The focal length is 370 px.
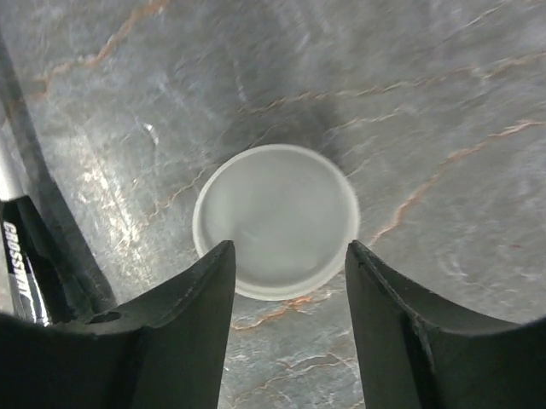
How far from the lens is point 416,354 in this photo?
0.062 meters

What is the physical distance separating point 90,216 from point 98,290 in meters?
0.033

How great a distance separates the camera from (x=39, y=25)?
126mm

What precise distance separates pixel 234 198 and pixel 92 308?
76 mm

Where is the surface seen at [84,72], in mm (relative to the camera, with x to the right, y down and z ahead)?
(-65, -46, 131)

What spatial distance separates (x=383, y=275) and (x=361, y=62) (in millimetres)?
82

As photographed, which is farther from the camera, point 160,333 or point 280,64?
point 280,64

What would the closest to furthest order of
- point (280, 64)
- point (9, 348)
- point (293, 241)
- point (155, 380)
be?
point (9, 348) < point (155, 380) < point (280, 64) < point (293, 241)

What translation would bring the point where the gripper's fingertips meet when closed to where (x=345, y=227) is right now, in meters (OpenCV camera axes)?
(0.024, -0.007, 0.008)

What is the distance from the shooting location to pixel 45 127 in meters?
0.136

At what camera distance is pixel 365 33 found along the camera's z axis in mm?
135

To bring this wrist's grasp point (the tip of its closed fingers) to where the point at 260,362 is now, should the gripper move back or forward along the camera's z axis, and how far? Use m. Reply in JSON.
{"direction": "forward", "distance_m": 0.025}

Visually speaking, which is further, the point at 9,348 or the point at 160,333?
the point at 160,333

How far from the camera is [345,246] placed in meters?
0.160

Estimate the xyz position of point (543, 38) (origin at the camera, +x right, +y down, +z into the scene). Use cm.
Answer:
(10.8, -6.7, 14.0)

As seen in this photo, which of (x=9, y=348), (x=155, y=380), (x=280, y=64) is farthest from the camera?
(x=280, y=64)

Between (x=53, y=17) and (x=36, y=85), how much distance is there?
2.3 cm

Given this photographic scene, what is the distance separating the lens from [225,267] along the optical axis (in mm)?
124

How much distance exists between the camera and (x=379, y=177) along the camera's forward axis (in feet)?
0.499

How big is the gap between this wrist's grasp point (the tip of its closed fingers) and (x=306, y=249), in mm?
12

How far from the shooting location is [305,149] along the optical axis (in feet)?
0.478

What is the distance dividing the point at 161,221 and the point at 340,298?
8.6 cm

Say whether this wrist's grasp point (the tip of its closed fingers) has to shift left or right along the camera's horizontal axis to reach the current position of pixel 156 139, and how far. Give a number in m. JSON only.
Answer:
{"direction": "left", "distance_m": 0.050}

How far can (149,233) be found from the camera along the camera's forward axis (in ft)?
0.495

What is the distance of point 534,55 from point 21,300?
0.709 feet

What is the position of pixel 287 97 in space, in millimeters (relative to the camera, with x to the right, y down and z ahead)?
(6, -40, 139)

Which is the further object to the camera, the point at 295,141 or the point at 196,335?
the point at 295,141
